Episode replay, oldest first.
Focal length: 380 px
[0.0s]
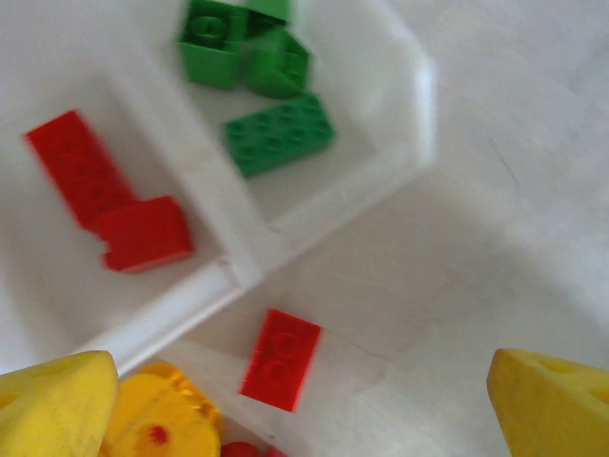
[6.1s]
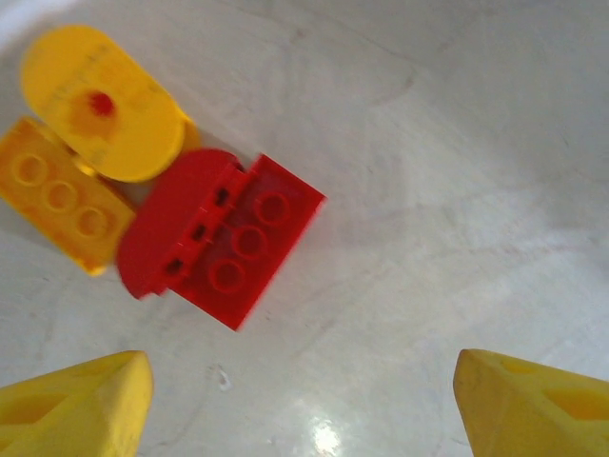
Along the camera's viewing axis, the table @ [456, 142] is 17.2 cm out.
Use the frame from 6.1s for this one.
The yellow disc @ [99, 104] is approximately 3.8 cm in width.
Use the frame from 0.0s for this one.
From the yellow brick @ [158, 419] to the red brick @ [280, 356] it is 6.8 cm.
